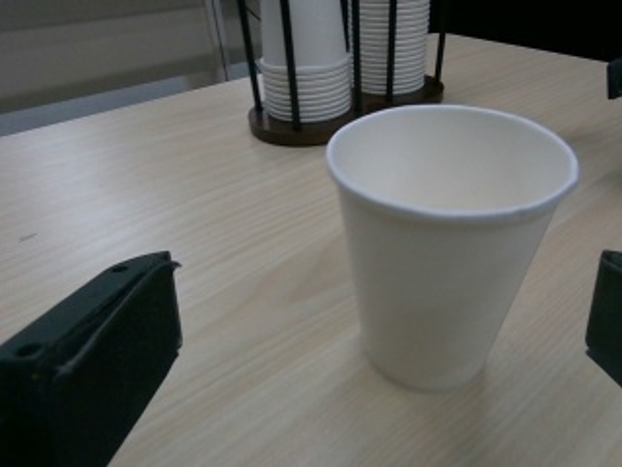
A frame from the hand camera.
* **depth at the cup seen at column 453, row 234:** 0.109 m
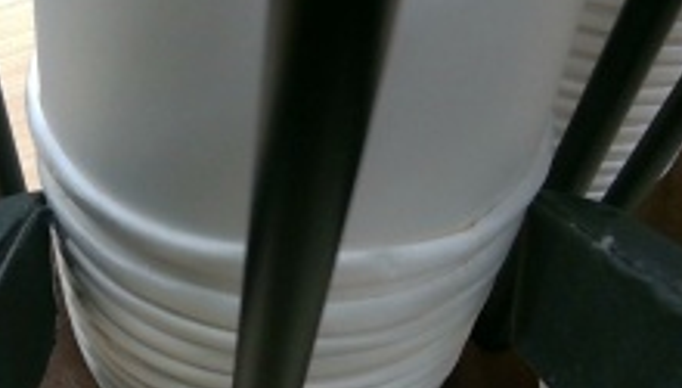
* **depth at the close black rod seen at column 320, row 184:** 0.035 m
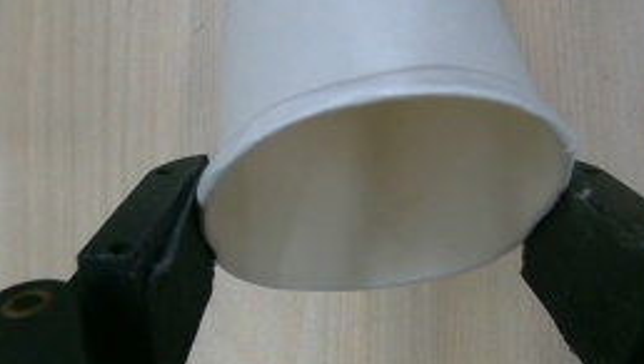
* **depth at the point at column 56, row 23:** 0.208 m
